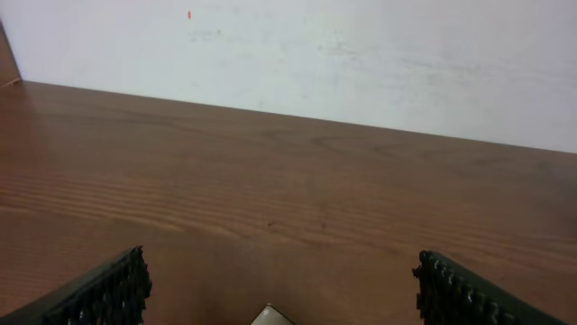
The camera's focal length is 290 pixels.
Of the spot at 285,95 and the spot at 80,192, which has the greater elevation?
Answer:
spot at 285,95
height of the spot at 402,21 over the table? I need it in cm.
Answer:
20.7
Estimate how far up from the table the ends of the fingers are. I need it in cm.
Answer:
16.5
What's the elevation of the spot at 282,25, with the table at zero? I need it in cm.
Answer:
17.0
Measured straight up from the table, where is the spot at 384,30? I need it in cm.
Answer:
18.8
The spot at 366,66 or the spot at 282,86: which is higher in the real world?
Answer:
spot at 366,66
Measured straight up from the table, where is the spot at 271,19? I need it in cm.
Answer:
17.8
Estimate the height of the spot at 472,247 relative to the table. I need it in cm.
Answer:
0.0
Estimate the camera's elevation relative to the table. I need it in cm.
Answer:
24.3
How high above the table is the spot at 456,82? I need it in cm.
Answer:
11.5
